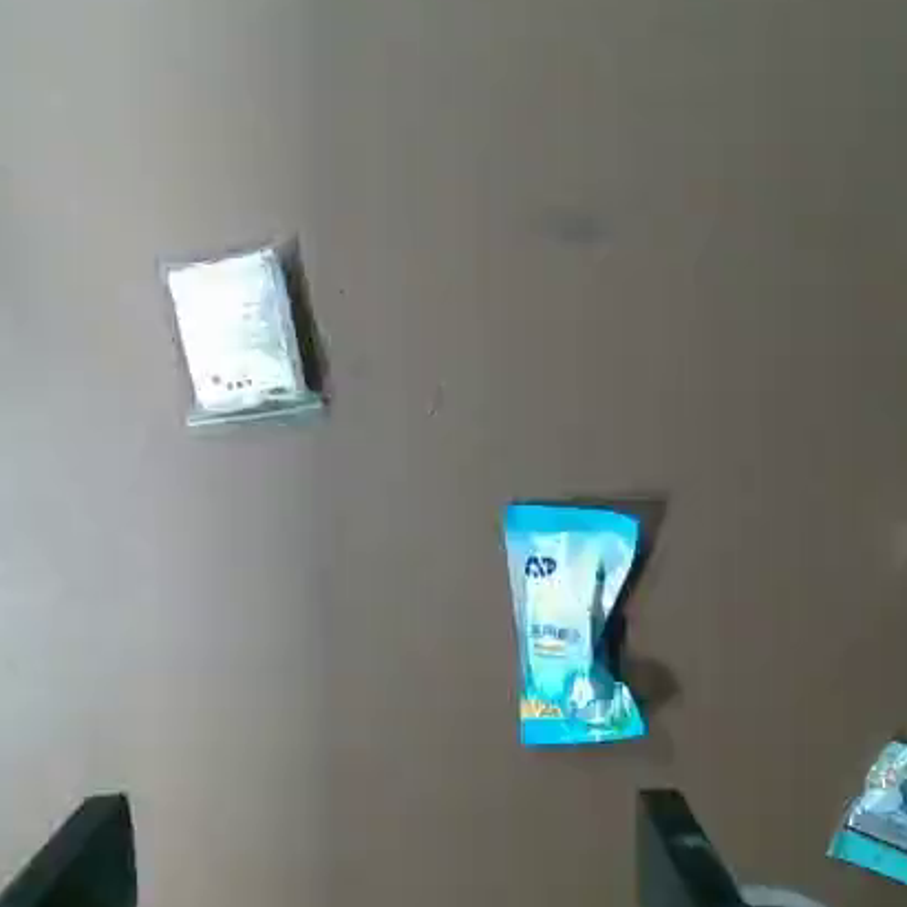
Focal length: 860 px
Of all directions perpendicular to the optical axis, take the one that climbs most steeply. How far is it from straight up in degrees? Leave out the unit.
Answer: 84
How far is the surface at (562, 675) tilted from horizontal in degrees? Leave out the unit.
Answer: 25
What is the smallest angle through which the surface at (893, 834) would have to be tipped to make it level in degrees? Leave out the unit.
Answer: 6
